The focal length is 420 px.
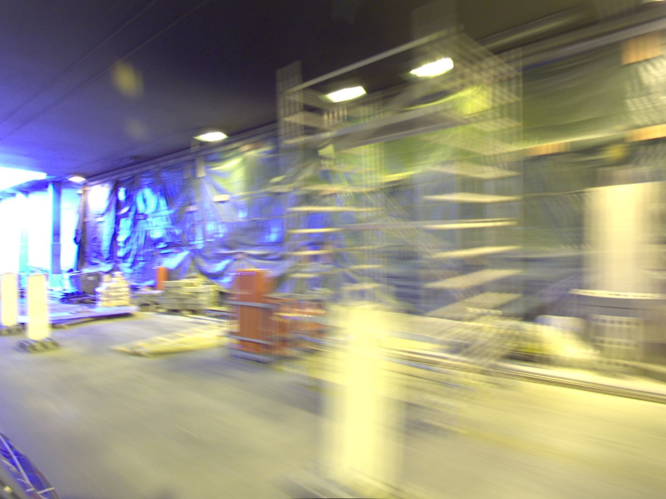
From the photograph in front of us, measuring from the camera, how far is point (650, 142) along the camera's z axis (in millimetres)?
5152

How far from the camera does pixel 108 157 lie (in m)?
13.0

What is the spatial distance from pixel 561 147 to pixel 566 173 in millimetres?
365

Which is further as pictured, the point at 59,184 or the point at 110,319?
the point at 59,184

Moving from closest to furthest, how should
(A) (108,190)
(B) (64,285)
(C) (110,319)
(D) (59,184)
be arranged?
(C) (110,319), (A) (108,190), (B) (64,285), (D) (59,184)

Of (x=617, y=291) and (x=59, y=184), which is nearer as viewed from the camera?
(x=617, y=291)

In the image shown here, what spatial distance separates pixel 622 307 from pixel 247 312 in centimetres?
704

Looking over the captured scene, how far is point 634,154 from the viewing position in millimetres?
5274

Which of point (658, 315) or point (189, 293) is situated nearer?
point (658, 315)

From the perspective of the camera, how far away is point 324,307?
7.83 metres

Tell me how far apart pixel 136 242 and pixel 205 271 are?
4.05 metres

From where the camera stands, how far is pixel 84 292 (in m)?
14.5

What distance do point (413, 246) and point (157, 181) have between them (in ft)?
30.7

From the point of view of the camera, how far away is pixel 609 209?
17.6 feet

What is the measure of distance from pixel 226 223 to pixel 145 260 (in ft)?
14.2

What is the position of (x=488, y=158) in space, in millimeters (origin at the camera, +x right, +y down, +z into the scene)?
(2451, -1401, 6519)

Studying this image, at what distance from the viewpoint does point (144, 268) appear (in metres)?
13.5

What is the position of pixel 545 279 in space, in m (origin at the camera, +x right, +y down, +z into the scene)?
(3.05, 0.41, 5.90)

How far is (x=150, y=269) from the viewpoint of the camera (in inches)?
527

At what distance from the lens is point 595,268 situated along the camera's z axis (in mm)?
5491

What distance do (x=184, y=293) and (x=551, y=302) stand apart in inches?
320

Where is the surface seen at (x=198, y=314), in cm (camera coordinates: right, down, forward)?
(-324, 154, 1009)

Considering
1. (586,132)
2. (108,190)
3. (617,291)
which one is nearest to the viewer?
(617,291)
